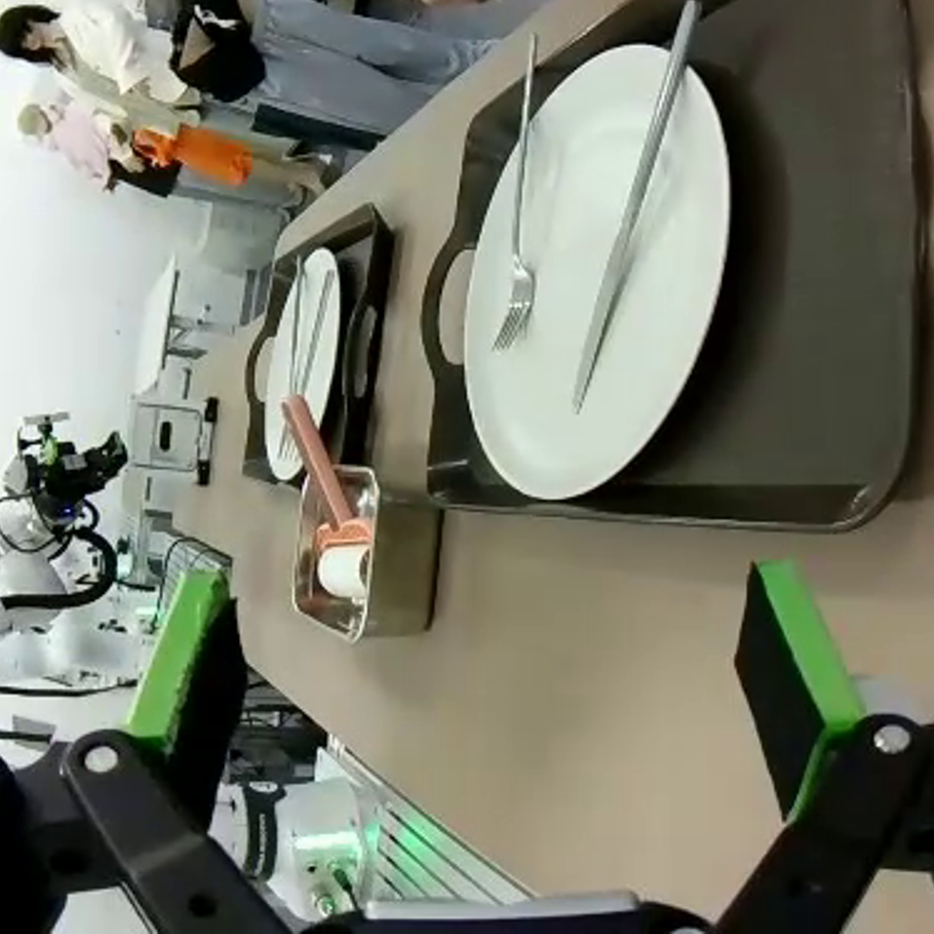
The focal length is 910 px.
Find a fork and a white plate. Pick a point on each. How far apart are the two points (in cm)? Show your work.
Fork: at (520, 298), depth ≈ 57.2 cm
White plate: at (553, 453), depth ≈ 51.0 cm
Offset in the image plane ≈ 9.3 cm
Depth offset = 57.2 - 51.0 = 6.2 cm
Straight-line distance = √(offset in the image plane² + depth offset²) = √(9.3² + 6.2²) = 11.2 cm
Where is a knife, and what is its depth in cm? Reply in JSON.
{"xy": [693, 8], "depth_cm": 44.4}
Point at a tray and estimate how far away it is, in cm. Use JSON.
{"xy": [787, 435], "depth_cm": 36.8}
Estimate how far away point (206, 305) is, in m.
4.736
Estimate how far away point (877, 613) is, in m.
0.312
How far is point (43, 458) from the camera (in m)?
1.124
